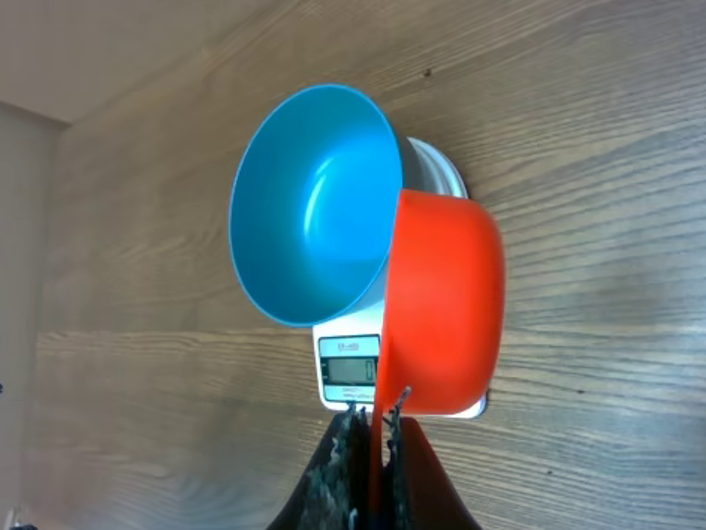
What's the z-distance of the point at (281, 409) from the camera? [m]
~0.475 m
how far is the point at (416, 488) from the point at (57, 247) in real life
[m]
~0.977 m
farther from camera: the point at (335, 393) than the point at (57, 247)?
no
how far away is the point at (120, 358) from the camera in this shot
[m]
~0.693 m
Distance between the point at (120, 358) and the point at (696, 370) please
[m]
~0.675 m
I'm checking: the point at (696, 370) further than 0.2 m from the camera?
yes
